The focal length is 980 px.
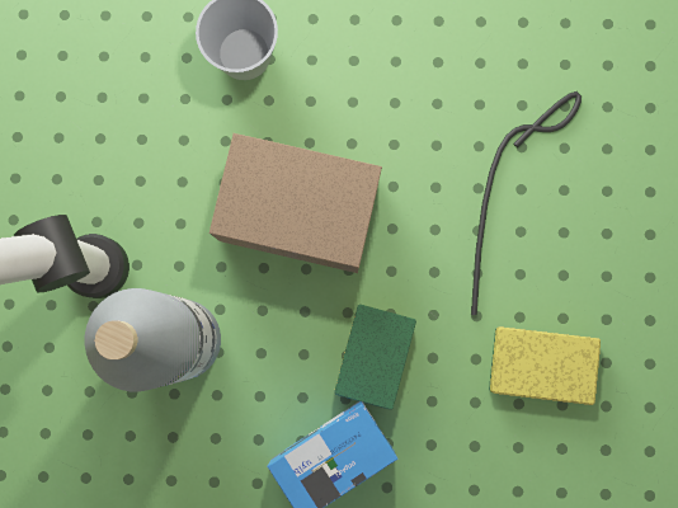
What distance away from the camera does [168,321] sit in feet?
2.664

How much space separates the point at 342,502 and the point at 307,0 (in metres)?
0.551

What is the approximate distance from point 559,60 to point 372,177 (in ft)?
0.874

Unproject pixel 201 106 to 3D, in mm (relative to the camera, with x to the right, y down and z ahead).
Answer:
(-153, -164, 1082)

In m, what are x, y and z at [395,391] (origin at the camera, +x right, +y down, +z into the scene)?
(0.059, 0.143, 1.016)

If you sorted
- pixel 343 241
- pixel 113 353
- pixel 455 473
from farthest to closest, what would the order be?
1. pixel 455 473
2. pixel 343 241
3. pixel 113 353

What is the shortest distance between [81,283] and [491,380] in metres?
0.447

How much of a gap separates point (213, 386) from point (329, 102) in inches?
13.24

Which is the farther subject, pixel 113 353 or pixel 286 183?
pixel 286 183

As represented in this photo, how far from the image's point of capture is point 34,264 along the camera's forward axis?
2.776 ft

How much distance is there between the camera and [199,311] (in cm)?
97.1

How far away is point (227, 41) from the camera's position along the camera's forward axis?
1084 mm

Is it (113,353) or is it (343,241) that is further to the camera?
(343,241)

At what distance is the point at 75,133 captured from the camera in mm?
1080

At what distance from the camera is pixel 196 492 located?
104.6cm

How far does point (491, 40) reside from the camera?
1.087m

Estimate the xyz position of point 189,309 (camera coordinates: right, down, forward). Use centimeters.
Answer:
(-13.9, 5.2, 91.1)

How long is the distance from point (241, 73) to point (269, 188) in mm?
129

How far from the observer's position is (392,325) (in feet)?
3.353

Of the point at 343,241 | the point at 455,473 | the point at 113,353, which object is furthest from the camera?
the point at 455,473

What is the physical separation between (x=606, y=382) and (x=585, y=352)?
49 mm

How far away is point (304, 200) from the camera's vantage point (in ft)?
3.237
